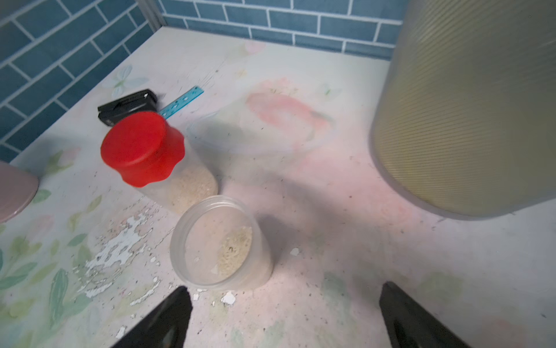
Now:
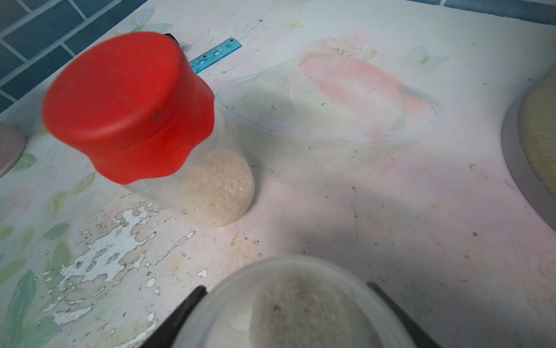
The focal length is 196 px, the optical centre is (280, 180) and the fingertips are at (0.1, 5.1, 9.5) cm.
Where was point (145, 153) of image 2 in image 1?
[151, 170]
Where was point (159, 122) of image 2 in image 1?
[158, 154]
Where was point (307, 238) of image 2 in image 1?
[254, 214]
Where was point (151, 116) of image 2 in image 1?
[154, 152]
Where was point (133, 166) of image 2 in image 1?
[146, 177]
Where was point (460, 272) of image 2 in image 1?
[341, 218]
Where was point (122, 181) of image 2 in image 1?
[140, 185]
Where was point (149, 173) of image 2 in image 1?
[154, 179]
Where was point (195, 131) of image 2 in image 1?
[174, 157]
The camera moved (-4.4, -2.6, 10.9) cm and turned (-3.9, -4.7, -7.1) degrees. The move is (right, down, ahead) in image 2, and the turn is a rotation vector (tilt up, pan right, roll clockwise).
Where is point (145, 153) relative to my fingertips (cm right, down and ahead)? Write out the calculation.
Same point in image 1: (151, 170)
Lens distortion: small
Corrected for the turn = (151, 170) rotated by (3.9, 4.7, 7.1) degrees = (175, 143)
Parallax in x = 175 − 145 = 30 px
Pixels from centre = 175 − 280 = -105 px
Depth = (focal length × move right − pixels from centre × move ahead) ÷ parallax = (196 × (-4.4) − (-105) × 10.9) ÷ 30 = (-862.4 − (-1144.5)) ÷ 30 = 282.1 ÷ 30 = 9.4 cm
Right of the camera = (x − centre x) × depth ÷ focal length = (145 − 280) × 9.4 ÷ 196 = -6.5 cm
Down from the camera = (y − centre y) × depth ÷ focal length = (153 − 180) × 9.4 ÷ 196 = -1.3 cm
From the fingertips = (right, down, depth) − fingertips = (-6.5, -1.3, 9.4) − (0.1, 5.1, 9.5) = (-6.6, -6.4, -0.1) cm
Between the fingers? no
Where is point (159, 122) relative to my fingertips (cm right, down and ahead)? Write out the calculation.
Same point in image 1: (158, 154)
Lens distortion: small
Corrected for the turn = (158, 154) rotated by (3.9, 4.7, 7.1) degrees = (183, 128)
Parallax in x = 183 − 159 = 24 px
Pixels from centre = 183 − 280 = -97 px
Depth = (focal length × move right − pixels from centre × move ahead) ÷ parallax = (196 × (-4.4) − (-97) × 10.9) ÷ 24 = (-862.4 − (-1057.3)) ÷ 24 = 194.9 ÷ 24 = 8.1 cm
Right of the camera = (x − centre x) × depth ÷ focal length = (159 − 280) × 8.1 ÷ 196 = -5.0 cm
Down from the camera = (y − centre y) × depth ÷ focal length = (122 − 180) × 8.1 ÷ 196 = -2.4 cm
From the fingertips = (right, down, depth) − fingertips = (-5.0, -2.4, 8.1) − (0.1, 5.1, 9.5) = (-5.1, -7.5, -1.4) cm
Between the fingers? no
